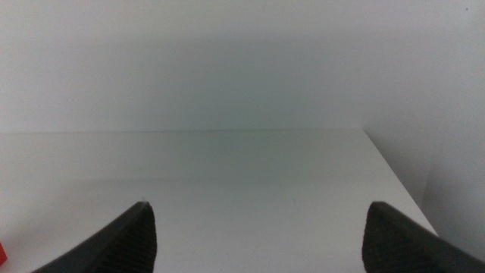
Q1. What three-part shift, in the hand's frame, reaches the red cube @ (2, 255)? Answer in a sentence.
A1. Reaching the red cube @ (2, 255) means the fingers travel 0.252 metres left, 0.164 metres down and 0.184 metres forward.

